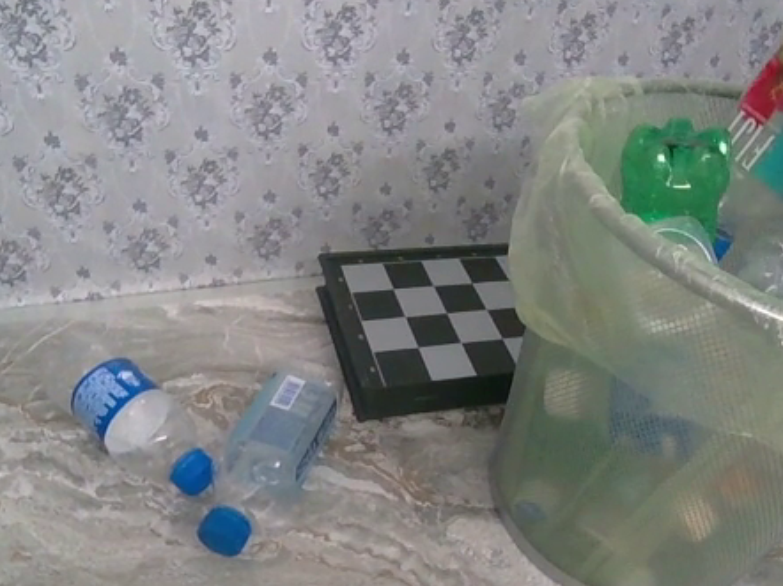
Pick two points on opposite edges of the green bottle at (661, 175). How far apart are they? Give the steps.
Physical span ≈ 6.3 cm
Endpoints: (621, 166), (727, 191)
Span in pixels = √((727 − 621)² + (191 − 166)²) = 109 px
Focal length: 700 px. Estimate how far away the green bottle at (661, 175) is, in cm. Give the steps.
Depth = focal length × physical span ÷ span in pixels = 700 × 6.3 ÷ 109 = 40.5 cm
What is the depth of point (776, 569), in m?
0.542
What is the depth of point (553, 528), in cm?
47.1
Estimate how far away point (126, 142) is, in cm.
57.1
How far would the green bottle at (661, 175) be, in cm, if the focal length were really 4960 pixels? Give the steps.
Depth = focal length × physical span ÷ span in pixels = 4960 × 6.3 ÷ 109 = 286.7 cm
